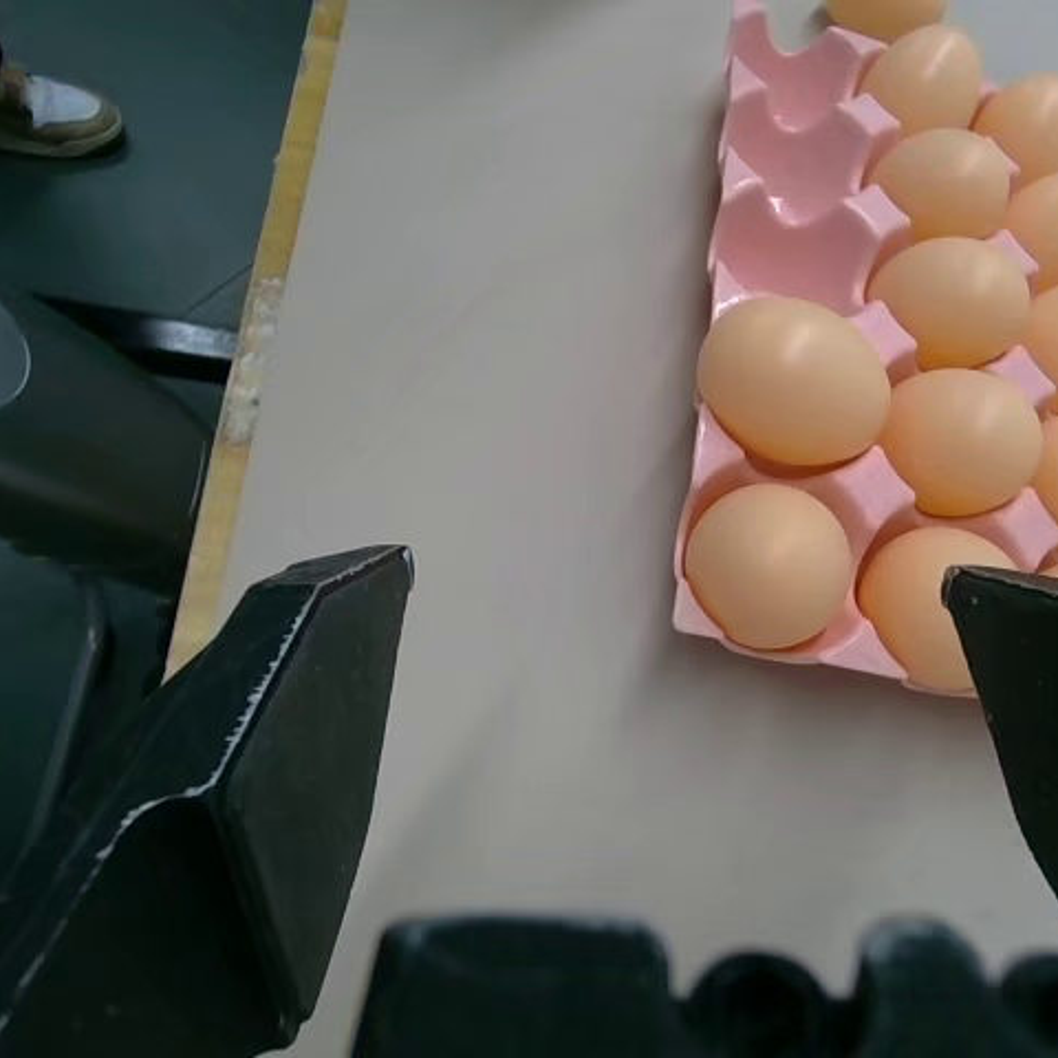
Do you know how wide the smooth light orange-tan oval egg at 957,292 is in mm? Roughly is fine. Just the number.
35
